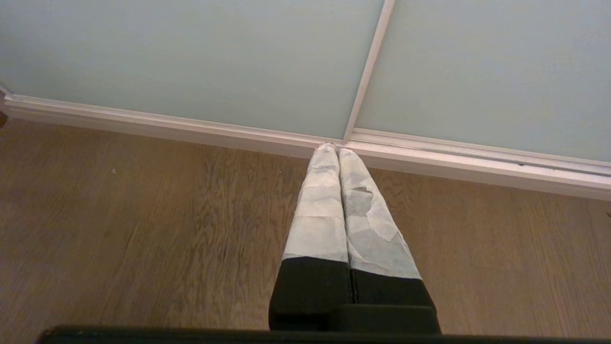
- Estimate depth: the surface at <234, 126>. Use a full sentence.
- As far as I can tell, the surface at <234, 126> is 77.2 centimeters from the camera.
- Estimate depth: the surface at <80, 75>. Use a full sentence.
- As far as I can tell, the surface at <80, 75> is 65.6 centimeters from the camera.
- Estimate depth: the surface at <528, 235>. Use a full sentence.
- As far as I can tell, the surface at <528, 235> is 79.4 centimeters from the camera.
